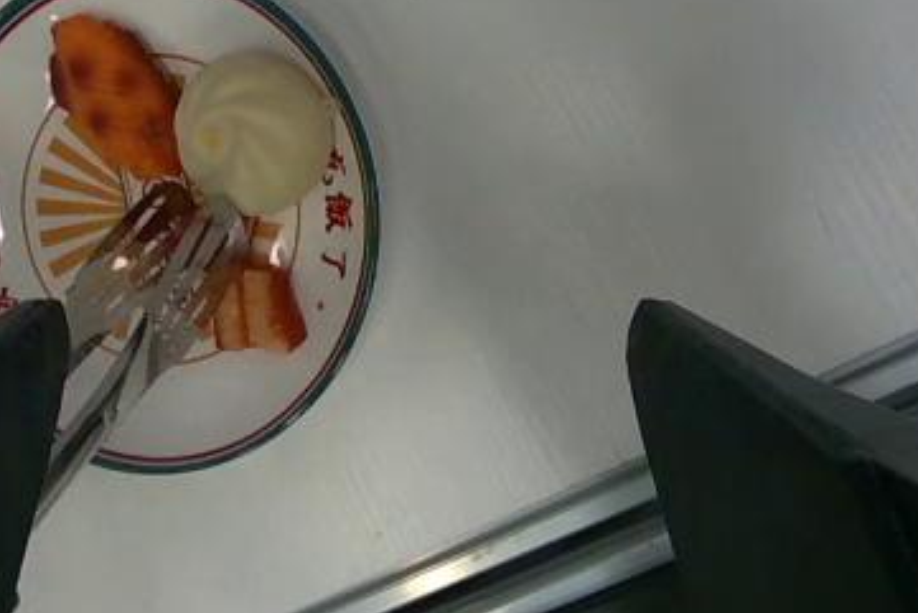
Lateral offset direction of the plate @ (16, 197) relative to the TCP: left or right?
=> left
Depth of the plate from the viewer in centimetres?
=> 41.6 centimeters
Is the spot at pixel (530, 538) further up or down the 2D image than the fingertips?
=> down
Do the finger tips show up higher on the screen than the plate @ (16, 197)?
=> no
